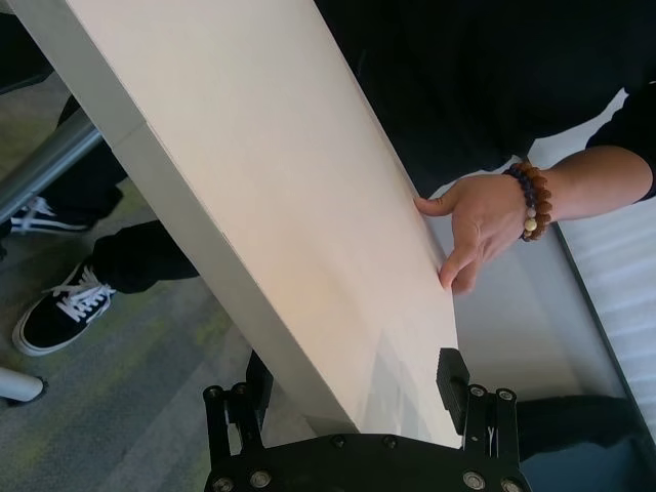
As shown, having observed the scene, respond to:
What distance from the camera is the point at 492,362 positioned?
1.435 meters

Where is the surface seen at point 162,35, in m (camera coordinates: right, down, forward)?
(-0.053, -0.068, 0.129)

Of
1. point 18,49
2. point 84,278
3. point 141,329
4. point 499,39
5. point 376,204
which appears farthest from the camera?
point 141,329

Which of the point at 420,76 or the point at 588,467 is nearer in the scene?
the point at 420,76

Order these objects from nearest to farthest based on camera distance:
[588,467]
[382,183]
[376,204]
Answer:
1. [376,204]
2. [382,183]
3. [588,467]

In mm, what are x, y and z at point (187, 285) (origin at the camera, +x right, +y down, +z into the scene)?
(-423, 112, 1212)

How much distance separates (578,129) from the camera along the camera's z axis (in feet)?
3.535

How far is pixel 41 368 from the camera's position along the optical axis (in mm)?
785

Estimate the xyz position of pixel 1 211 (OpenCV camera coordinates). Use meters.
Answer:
(-0.309, -0.035, 0.378)

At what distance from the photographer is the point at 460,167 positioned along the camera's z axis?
1.840 ft

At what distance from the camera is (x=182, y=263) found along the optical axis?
831mm

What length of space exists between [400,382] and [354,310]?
41 millimetres

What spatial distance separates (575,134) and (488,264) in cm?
44.9

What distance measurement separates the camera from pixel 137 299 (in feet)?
3.419

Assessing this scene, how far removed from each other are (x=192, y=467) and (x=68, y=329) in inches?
17.74

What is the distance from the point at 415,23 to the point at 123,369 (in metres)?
0.914

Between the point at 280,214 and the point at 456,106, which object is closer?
the point at 280,214

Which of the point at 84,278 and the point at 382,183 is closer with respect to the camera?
the point at 382,183

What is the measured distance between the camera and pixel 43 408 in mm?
759

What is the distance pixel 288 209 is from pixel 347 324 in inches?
1.98

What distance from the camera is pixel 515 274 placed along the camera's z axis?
1295 millimetres

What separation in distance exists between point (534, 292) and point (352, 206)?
126.3 cm

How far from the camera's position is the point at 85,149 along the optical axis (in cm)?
34.0
